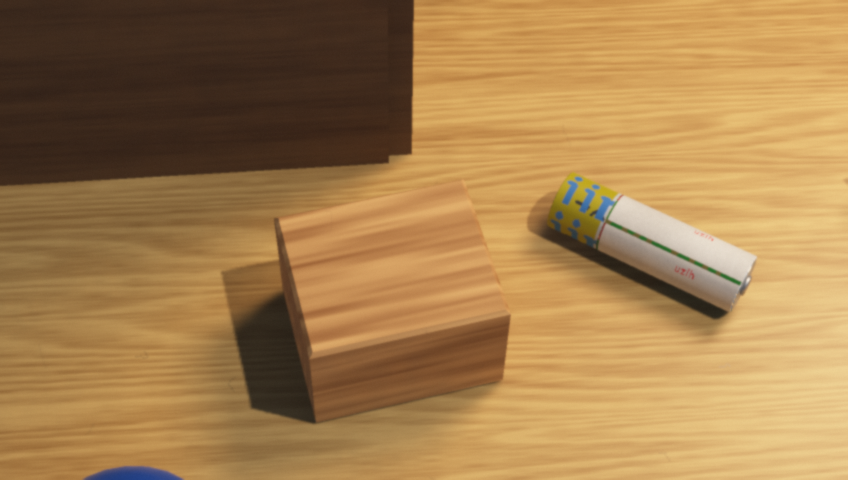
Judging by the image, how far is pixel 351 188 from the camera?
52.2cm

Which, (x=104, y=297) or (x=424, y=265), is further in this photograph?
(x=104, y=297)

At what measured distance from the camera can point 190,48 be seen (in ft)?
1.540

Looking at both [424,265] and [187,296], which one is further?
[187,296]

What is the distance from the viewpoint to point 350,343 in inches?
17.12

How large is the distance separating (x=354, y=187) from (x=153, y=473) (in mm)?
152

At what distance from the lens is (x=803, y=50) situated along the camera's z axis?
0.563m

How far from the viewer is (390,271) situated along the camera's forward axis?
0.450 m

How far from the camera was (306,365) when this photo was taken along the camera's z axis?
45.4 cm

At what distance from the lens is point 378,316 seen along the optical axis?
440 millimetres

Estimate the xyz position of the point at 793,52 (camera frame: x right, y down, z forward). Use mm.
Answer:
(144, -73, 563)

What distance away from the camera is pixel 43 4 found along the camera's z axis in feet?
1.468

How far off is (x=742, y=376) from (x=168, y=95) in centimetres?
21.4

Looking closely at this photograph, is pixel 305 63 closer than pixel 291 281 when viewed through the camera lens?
No

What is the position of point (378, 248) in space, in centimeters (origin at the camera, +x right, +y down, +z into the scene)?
(-1.4, 0.3, 45.4)

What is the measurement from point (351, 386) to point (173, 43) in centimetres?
12.5

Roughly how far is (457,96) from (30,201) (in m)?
0.162
